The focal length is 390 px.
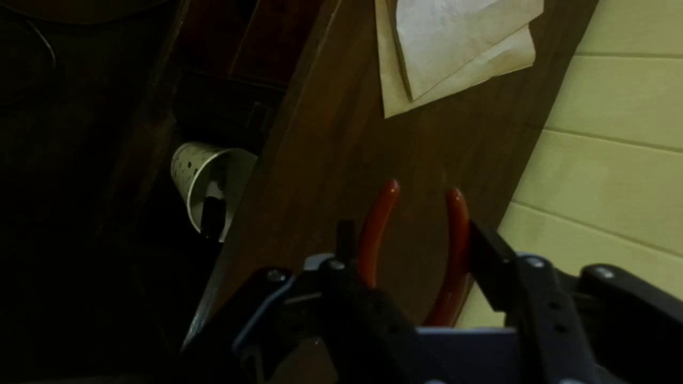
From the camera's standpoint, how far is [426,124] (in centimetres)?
29.0

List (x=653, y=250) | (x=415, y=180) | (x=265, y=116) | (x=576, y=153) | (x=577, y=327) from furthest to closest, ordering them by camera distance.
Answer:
(x=576, y=153)
(x=653, y=250)
(x=415, y=180)
(x=265, y=116)
(x=577, y=327)

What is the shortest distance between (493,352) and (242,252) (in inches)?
6.51

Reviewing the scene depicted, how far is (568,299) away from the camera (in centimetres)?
9.9

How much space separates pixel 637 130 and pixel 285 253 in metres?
0.340

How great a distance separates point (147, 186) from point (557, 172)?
42.2cm

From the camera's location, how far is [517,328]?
0.102 metres

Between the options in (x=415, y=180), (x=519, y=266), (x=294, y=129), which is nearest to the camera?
(x=519, y=266)

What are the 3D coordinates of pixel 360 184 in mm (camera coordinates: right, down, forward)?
(12, -7, 268)

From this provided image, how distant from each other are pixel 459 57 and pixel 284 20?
143mm

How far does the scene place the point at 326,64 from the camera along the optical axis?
0.726 ft

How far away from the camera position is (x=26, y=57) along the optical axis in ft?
1.085

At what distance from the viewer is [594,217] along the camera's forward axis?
1.194 ft

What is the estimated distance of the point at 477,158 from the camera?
1.136ft

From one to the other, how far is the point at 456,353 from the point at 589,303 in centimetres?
5.4

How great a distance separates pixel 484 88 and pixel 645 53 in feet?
0.598

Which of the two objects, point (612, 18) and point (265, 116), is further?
point (612, 18)

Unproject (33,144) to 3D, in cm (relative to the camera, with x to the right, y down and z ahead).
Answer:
(-27.7, -4.5, 35.0)

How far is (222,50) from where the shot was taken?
0.418 m

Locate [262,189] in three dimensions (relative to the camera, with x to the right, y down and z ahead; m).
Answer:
(-0.046, -0.003, 0.222)

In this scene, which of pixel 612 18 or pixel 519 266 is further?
pixel 612 18

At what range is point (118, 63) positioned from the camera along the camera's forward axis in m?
0.371

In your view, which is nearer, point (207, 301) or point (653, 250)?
point (207, 301)
